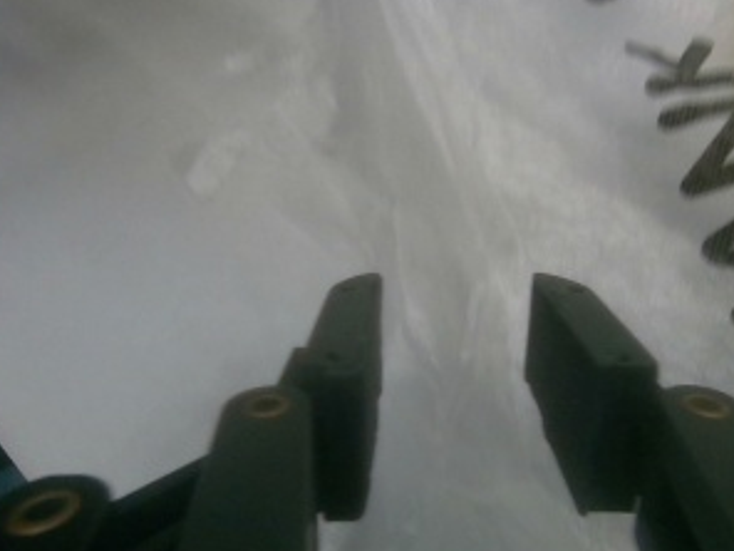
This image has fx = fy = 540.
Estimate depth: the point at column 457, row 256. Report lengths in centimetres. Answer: approximately 15.6 centimetres
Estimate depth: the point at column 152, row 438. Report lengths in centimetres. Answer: approximately 15.3 centimetres
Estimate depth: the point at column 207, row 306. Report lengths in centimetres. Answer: approximately 16.5 centimetres
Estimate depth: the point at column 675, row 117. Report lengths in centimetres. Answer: approximately 16.0 centimetres
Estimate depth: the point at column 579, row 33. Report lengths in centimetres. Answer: approximately 17.8 centimetres
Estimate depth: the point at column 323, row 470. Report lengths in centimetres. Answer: approximately 7.6 centimetres
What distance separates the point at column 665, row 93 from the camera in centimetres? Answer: approximately 16.3 centimetres
